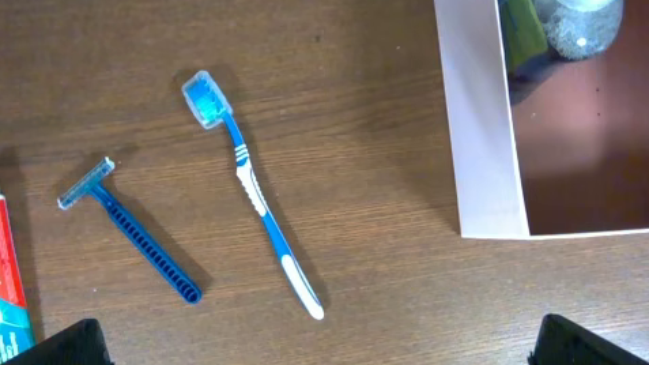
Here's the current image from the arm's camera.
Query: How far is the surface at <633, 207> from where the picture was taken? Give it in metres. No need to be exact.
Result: Roughly 0.33m from the viewpoint.
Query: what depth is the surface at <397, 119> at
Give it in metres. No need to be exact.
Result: That's 0.33m.
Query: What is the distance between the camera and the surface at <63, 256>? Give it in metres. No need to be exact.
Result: About 0.30m from the camera.
